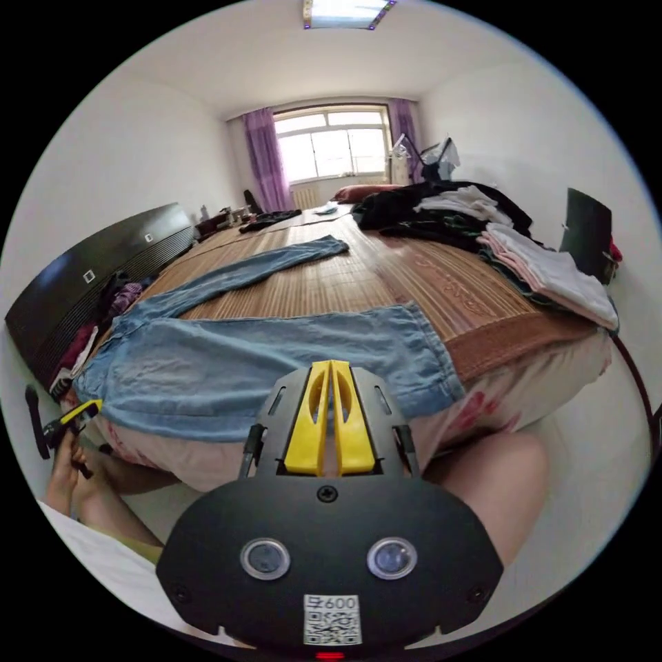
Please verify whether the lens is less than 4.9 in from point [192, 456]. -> no
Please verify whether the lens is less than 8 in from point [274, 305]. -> no
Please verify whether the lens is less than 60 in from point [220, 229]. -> no
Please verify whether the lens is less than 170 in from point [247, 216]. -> yes
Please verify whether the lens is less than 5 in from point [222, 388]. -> no
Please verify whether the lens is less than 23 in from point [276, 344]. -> yes
